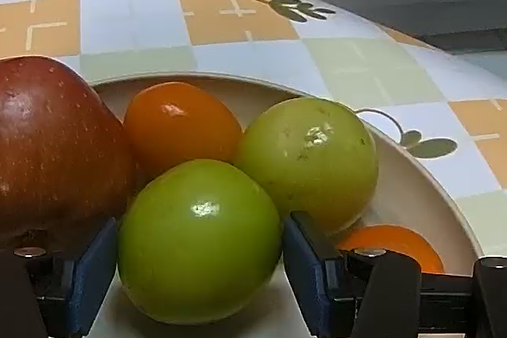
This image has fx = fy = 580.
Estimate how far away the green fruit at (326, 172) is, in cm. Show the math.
Real size ≈ 4.5 cm
Edge pixels: (264, 111), (364, 210)
Size in pixels = √((364 - 264)² + (210 - 111)²) = 141 px
Distance from the camera = focal length × real size / size in pixels = 580 × 4.5 / 141 = 18.5 cm
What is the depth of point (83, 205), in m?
0.163
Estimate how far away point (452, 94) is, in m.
0.258
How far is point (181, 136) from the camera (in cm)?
19.4
